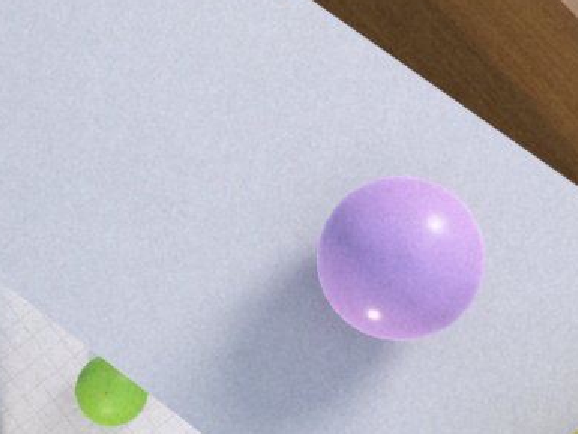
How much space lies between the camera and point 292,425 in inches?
12.31

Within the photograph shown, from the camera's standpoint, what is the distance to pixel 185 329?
1.036ft

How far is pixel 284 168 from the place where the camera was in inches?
12.81

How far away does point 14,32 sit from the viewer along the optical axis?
32.9cm

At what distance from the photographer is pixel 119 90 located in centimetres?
32.7

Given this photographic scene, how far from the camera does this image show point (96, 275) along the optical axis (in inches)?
12.50

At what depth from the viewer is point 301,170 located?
32.6 centimetres

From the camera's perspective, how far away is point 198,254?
12.59 inches
